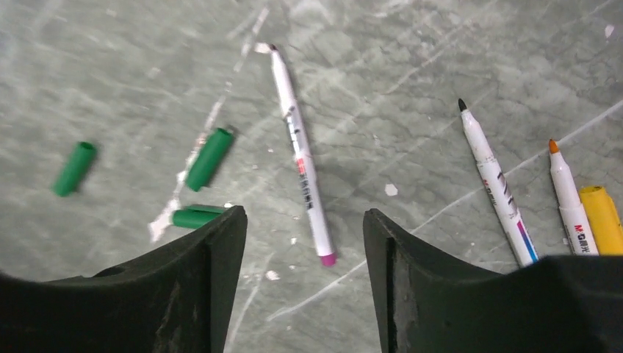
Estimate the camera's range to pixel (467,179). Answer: about 17.7 cm
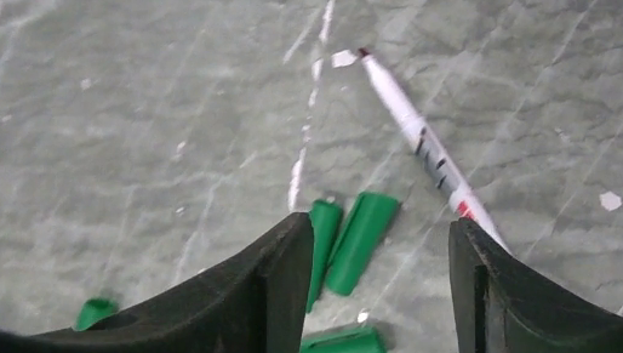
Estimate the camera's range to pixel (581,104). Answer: about 17.7 cm
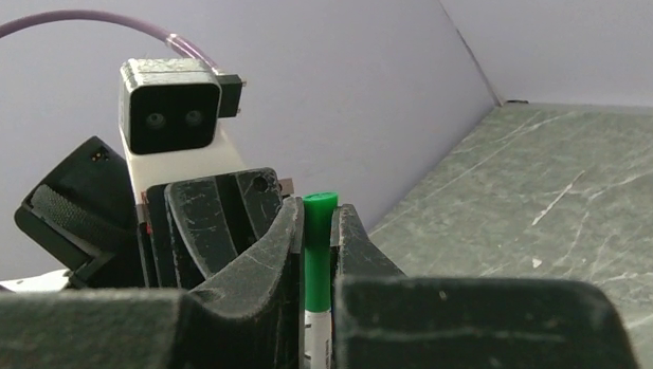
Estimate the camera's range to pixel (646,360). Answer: about 38.8 cm
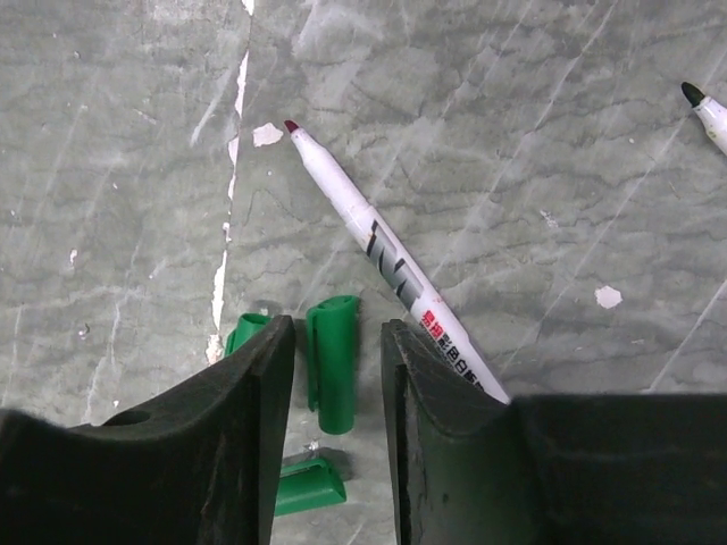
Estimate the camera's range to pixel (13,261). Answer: about 15.6 cm
